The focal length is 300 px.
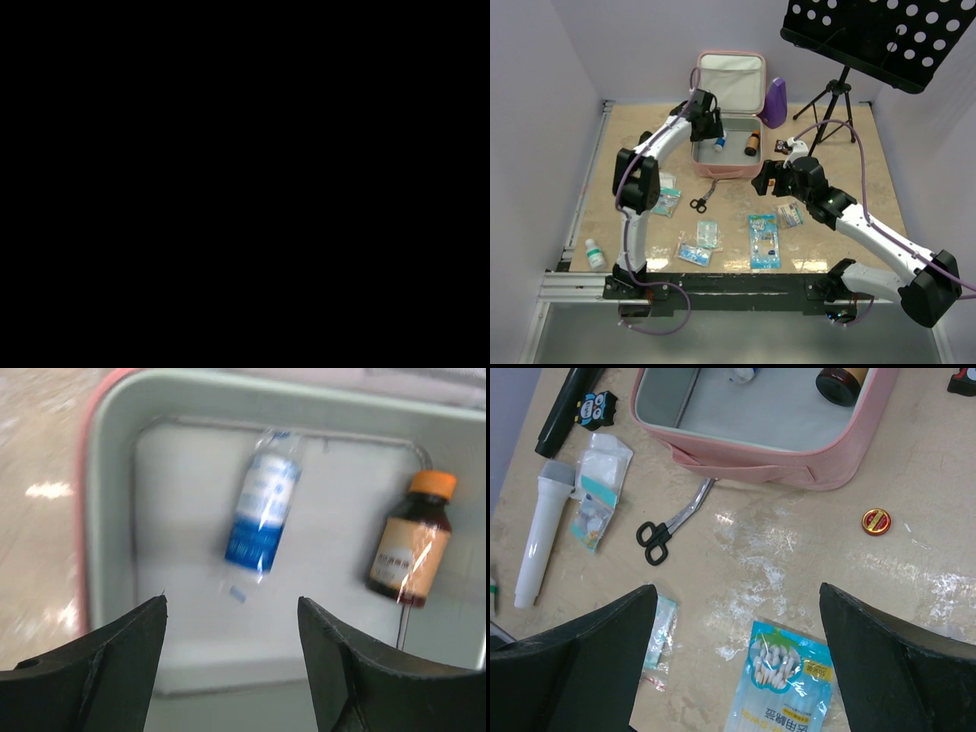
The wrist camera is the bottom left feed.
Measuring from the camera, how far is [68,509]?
0.197 metres

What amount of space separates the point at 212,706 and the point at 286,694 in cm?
6.3

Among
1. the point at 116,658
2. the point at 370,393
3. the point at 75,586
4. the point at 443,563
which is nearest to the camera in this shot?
the point at 116,658

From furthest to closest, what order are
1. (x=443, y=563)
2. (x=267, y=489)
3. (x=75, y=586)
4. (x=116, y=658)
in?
(x=443, y=563) > (x=75, y=586) > (x=267, y=489) > (x=116, y=658)

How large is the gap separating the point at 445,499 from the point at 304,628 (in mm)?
161

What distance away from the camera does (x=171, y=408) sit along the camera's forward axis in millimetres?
176

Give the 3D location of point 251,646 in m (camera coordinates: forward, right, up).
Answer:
(0.243, 0.003, -0.077)

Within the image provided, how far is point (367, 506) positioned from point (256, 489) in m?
0.106

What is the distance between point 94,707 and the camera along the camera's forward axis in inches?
3.00

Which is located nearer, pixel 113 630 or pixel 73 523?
pixel 113 630

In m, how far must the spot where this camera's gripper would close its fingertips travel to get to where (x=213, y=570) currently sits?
0.077

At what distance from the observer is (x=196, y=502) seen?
20.9 cm

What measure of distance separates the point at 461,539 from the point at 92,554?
0.795ft

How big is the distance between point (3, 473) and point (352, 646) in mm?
224

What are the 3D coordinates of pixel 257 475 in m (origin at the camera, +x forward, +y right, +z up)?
(0.185, 0.006, 0.048)

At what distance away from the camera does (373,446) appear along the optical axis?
9.03 inches

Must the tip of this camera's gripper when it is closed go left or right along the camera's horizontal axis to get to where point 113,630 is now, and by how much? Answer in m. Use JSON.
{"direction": "left", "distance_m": 0.036}

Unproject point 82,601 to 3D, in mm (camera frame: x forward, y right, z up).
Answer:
(135, -76, -22)

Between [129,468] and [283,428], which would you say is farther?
[283,428]

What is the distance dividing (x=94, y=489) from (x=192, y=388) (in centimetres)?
6.6

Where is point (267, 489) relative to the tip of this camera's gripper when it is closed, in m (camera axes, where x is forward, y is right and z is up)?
(0.037, 0.021, 0.064)

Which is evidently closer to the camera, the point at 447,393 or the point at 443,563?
the point at 447,393

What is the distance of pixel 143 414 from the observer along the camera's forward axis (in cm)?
17.3

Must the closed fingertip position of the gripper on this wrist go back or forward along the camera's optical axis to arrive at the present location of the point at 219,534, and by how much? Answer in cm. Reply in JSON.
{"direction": "forward", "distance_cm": 6.9}

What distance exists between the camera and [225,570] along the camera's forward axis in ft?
0.735

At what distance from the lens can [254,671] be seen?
9.81 inches

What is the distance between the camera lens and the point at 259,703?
9.57 inches
